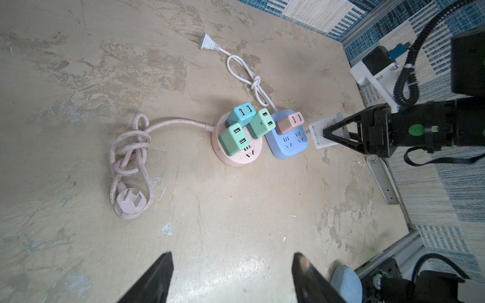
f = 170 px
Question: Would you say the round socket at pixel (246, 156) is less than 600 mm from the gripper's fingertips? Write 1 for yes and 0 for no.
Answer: 1

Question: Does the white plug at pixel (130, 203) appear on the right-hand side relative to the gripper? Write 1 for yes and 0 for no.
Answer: 0

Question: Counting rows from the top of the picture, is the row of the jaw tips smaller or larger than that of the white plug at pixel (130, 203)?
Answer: The row number is larger for the jaw tips.

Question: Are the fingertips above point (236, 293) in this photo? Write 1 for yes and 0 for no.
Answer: 1.

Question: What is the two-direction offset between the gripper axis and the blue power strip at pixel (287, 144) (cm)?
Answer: The gripper should go 12.3 cm to the right and 7.5 cm down.

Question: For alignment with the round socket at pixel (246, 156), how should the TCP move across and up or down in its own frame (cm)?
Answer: In the gripper's frame, pointing the fingers straight at the round socket at pixel (246, 156) calls for a shift of 2.9 cm to the right and 7.1 cm down.

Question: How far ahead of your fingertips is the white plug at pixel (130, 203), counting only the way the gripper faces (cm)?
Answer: I'd say 10.7 cm.

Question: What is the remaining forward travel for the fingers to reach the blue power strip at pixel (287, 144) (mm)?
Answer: About 271 mm along the axis.

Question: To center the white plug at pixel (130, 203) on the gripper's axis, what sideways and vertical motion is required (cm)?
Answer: Aligning the claw with the white plug at pixel (130, 203) in the gripper frame takes 13.1 cm to the left and 7.4 cm down.

